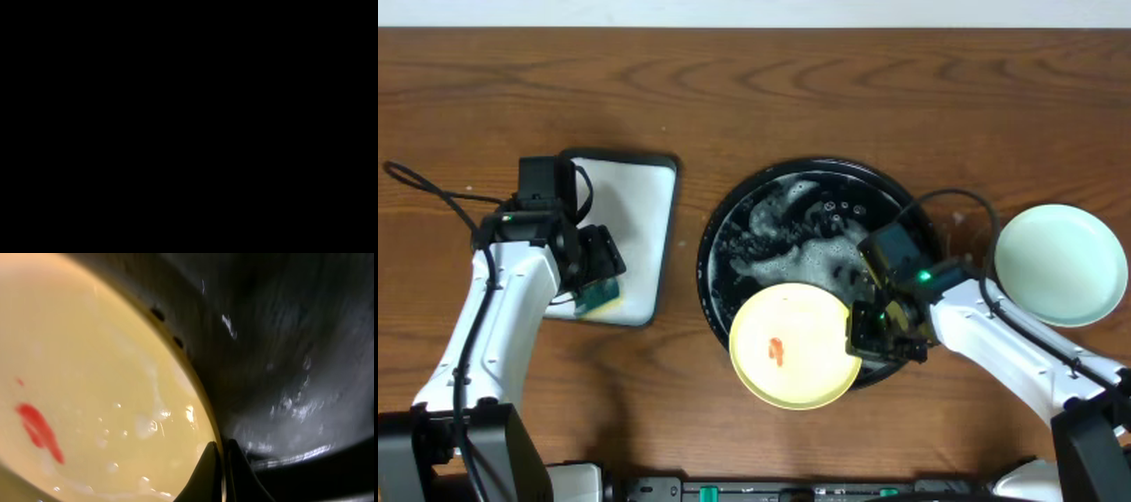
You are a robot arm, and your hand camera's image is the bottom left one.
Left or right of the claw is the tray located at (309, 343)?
right
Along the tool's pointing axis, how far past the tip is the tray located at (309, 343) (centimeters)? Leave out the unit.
0.9
